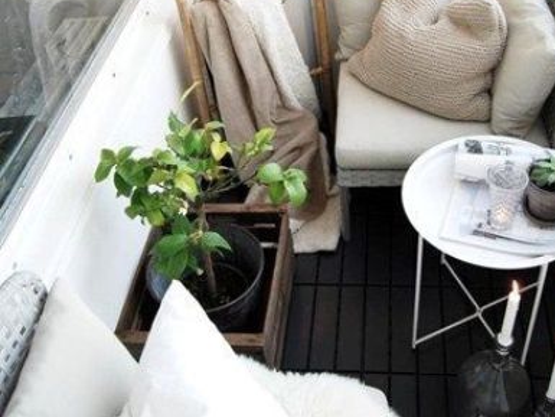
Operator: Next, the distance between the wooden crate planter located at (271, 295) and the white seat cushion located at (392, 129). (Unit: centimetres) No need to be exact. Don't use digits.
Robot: fifty-three centimetres
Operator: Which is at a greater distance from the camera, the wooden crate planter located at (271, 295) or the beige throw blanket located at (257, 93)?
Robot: the beige throw blanket
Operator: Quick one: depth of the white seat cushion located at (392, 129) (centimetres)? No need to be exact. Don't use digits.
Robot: two hundred thirty-three centimetres
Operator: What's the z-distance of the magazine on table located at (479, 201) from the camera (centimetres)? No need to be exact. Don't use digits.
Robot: two hundred five centimetres
